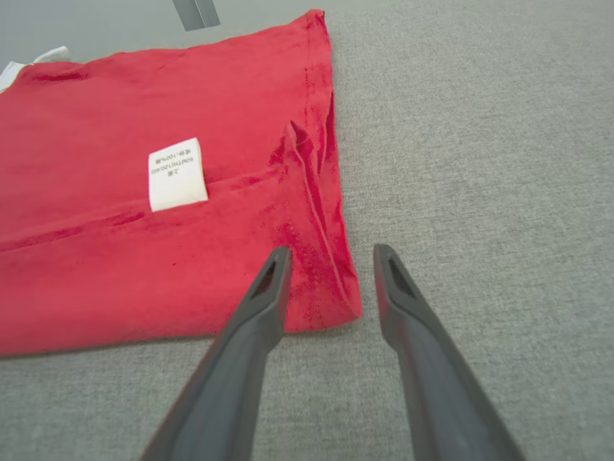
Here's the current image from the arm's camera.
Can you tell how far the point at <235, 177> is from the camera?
16 centimetres
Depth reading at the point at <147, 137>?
21 centimetres
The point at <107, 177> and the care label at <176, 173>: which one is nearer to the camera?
The care label at <176, 173>
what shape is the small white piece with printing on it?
roughly rectangular
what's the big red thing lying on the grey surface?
a folded piece of fabric
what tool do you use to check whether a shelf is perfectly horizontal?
a spirit level
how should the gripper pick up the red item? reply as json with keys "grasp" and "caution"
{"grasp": "pinch a folded edge or corner between the fingers and lift slowly", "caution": "it's floppy, so expect it to sag and unfold, and don't pull it by the white piece"}
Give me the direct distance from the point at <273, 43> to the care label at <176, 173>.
17 centimetres
